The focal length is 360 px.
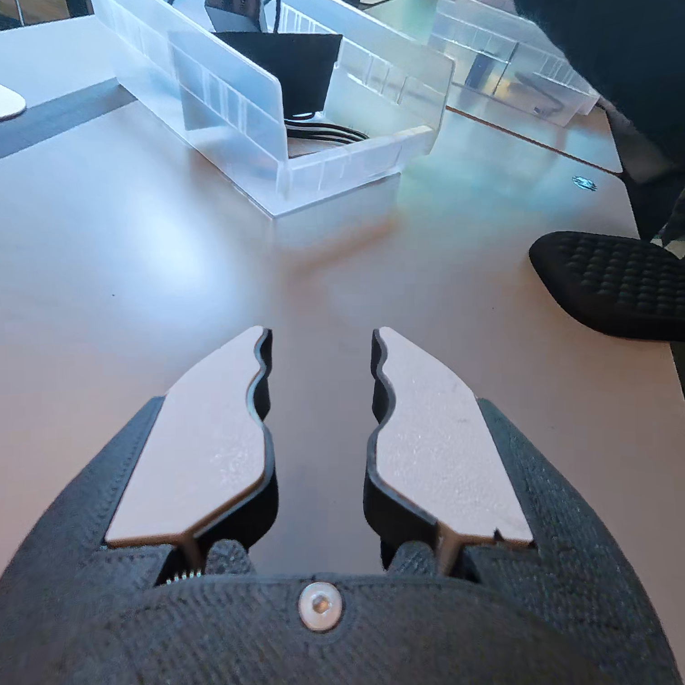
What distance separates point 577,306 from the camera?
323mm

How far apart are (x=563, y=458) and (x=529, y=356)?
3.16 inches

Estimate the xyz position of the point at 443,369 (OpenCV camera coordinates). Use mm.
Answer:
(28, 8, 105)

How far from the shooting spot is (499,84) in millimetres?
651

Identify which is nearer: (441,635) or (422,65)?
(441,635)

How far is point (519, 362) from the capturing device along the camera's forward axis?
0.915 feet

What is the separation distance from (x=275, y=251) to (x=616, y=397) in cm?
28.0

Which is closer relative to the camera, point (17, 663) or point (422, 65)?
point (17, 663)

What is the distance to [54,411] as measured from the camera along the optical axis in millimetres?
174

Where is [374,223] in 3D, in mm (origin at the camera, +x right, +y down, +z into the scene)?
(28, -109, 347)

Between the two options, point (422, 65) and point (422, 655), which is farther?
point (422, 65)

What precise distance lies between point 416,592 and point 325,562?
0.134 metres

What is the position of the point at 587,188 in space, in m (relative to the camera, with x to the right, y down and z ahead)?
(0.323, -0.202, 0.515)

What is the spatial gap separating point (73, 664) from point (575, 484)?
25.6 cm

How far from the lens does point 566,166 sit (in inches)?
21.49

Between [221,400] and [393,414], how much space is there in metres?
0.043

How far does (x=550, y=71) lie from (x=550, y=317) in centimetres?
52.0

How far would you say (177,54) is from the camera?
0.288m

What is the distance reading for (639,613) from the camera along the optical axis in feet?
0.177

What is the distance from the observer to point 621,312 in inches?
12.42

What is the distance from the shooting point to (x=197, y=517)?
6.2 cm
